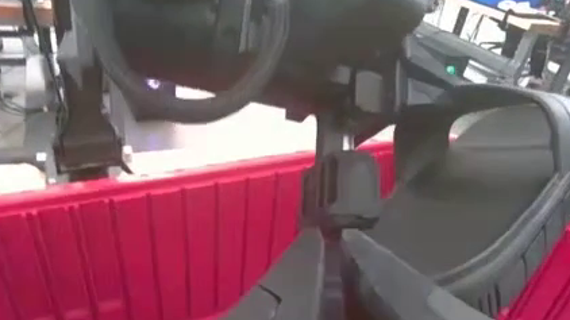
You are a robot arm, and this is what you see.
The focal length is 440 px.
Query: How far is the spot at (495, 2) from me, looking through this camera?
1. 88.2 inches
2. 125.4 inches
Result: 2. 125.4 inches
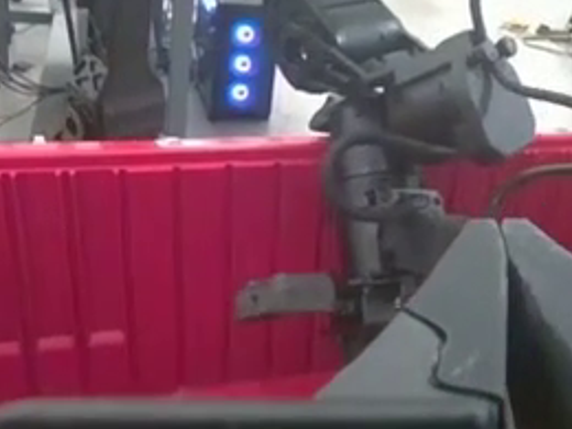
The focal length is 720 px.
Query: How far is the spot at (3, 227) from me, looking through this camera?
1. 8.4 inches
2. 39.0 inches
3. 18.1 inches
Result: 3. 18.1 inches
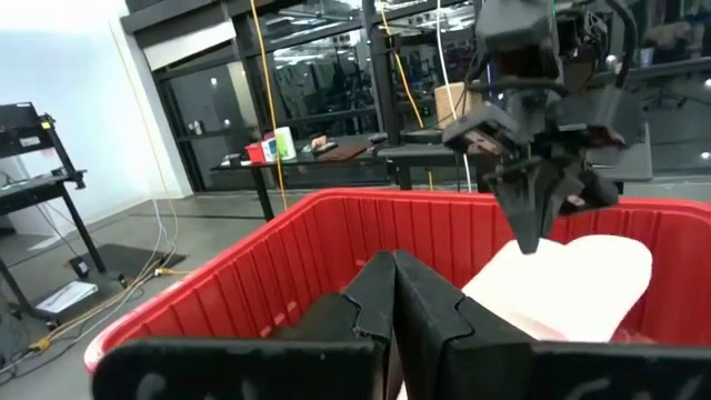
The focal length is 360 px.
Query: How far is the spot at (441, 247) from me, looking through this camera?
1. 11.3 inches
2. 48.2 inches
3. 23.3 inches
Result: 3. 23.3 inches
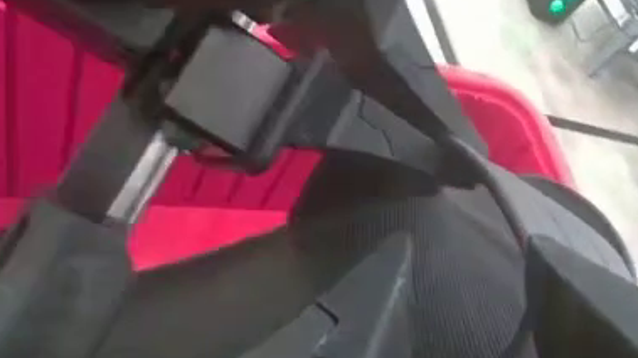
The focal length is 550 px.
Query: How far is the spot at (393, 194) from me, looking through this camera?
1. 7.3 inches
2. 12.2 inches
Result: 1. 7.3 inches
